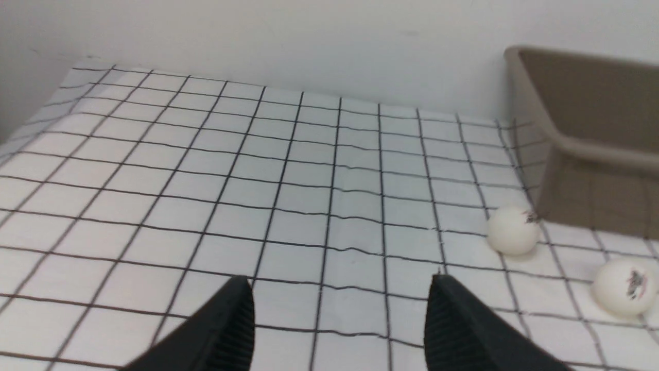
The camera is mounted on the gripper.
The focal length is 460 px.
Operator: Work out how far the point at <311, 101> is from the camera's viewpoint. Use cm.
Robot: 56.6 centimeters, roughly.
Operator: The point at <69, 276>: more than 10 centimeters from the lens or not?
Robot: Yes.
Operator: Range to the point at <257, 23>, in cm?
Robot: The point at <257, 23> sits about 54.0 centimeters away.
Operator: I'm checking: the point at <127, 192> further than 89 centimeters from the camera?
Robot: No.
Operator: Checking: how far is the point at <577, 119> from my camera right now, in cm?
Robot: About 53.7 centimeters from the camera.
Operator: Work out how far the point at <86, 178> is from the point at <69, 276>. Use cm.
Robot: It's about 11.6 centimeters.
